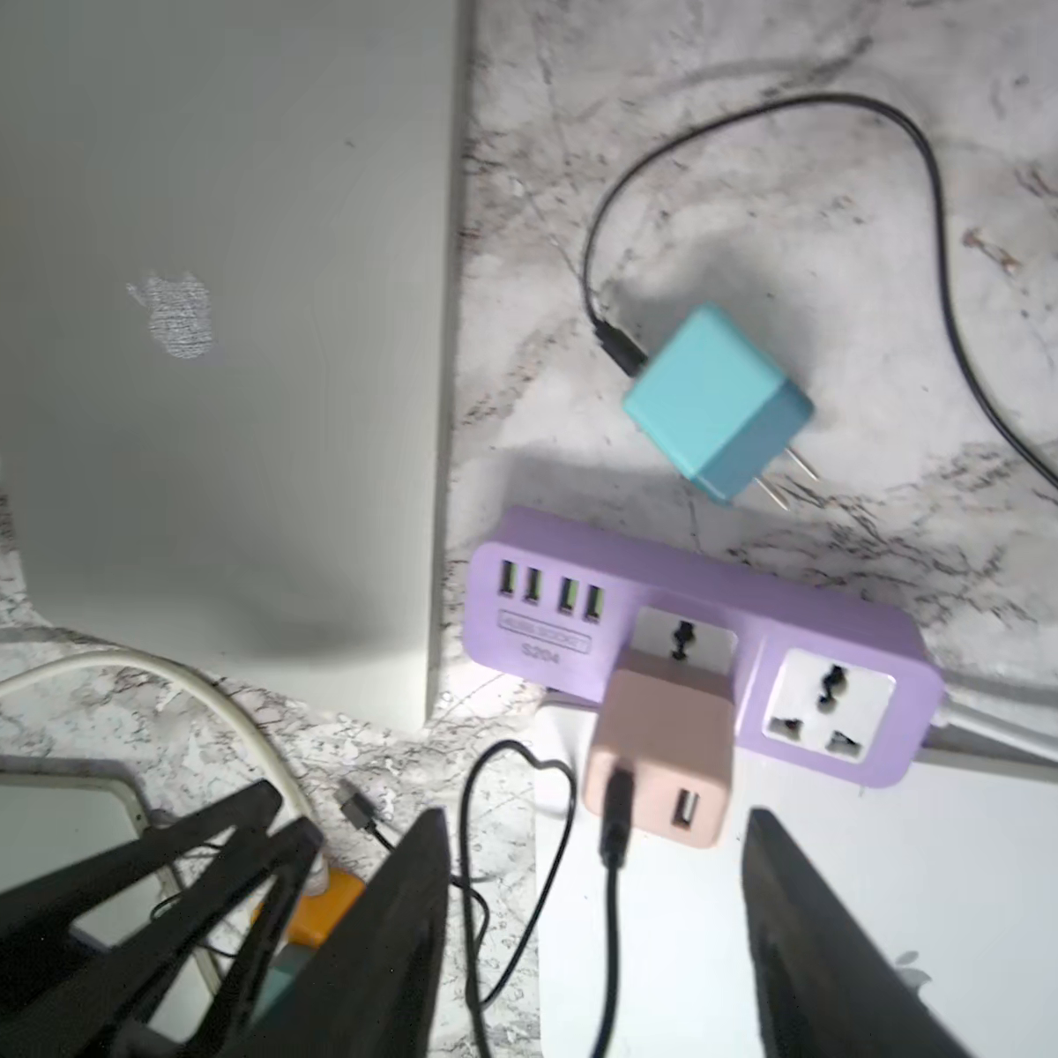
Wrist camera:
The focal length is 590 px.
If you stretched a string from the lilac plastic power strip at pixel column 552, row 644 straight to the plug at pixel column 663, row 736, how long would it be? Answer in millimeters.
approx. 56 millimeters

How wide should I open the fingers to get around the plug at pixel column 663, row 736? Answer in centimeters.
approx. 3.9 centimeters

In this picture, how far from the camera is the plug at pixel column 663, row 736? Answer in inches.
approx. 6.8 inches

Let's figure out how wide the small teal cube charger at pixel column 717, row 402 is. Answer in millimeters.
approx. 47 millimeters

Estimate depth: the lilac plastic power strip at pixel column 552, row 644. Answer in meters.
approx. 0.211 meters

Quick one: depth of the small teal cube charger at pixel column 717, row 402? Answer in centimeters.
approx. 17.6 centimeters

